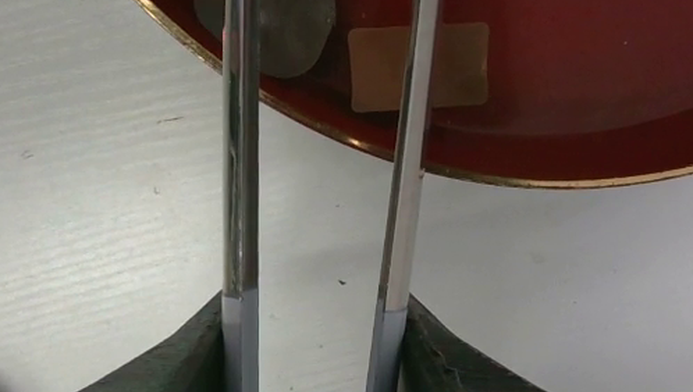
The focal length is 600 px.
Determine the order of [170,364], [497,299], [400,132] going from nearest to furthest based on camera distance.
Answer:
[170,364] < [400,132] < [497,299]

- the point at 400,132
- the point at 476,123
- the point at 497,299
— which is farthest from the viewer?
the point at 497,299

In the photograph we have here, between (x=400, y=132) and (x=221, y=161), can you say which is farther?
(x=221, y=161)

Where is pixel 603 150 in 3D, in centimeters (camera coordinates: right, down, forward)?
(7.3, -1.3, 17.5)

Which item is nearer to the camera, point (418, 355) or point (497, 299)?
point (418, 355)

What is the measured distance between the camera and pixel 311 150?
0.180 metres

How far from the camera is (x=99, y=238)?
7.10 inches

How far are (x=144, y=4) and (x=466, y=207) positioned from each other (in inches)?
4.29

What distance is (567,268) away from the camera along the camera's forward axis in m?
0.198

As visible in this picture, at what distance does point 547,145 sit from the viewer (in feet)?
0.582

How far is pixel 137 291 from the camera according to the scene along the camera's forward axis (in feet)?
0.609

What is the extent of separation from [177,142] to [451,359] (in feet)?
0.369

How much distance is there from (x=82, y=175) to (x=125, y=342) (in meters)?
0.056

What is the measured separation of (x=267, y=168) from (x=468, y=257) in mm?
70

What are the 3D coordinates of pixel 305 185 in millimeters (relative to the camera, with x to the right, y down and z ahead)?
(-13, -3, 183)

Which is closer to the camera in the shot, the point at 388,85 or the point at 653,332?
the point at 388,85

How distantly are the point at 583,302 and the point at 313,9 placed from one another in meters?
0.130

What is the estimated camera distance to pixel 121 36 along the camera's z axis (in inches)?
6.59

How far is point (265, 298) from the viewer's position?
0.625 ft

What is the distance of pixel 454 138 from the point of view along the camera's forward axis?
171 millimetres

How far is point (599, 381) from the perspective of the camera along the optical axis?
21.0 centimetres

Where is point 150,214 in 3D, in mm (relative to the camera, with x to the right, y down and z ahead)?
(-59, 6, 180)
